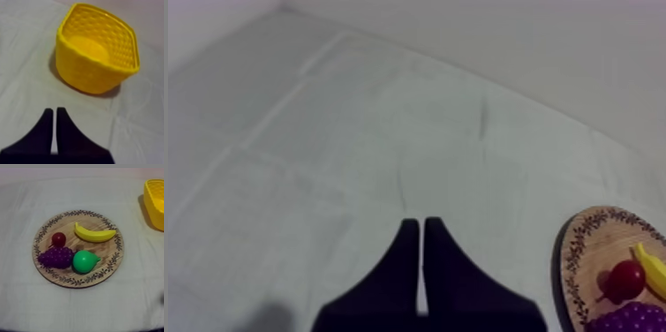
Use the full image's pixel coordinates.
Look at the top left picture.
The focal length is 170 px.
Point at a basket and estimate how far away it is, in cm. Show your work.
Position in the image: (93, 74)
Endpoints: (57, 30), (133, 74)
Apparent size = sqrt((133 - 57)^2 + (74 - 30)^2) = 88 px
Real size ≈ 16.3 cm
Distance = focal length * real size / apparent size = 170 * 16.3 / 88 = 31.5 cm
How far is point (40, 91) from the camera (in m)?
0.342
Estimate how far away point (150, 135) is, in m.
0.353
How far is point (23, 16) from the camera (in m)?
0.476
